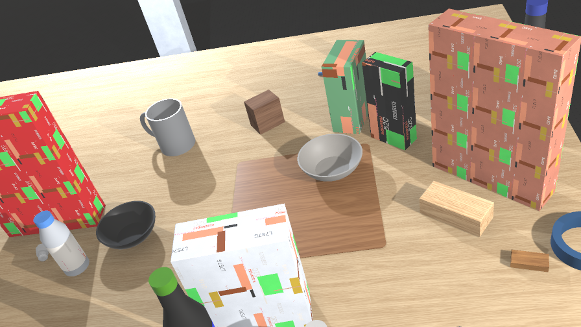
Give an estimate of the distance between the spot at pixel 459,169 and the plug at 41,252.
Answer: 31.2in
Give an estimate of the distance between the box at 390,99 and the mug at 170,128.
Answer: 18.5in
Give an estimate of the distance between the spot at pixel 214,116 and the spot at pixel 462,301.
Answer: 28.8in
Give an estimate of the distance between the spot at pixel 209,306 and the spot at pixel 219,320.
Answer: 1.5in
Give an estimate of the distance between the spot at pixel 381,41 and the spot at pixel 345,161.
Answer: 18.6in
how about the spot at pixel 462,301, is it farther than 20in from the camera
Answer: yes
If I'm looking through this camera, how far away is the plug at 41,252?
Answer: 40.8in
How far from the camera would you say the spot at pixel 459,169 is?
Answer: 38.8in
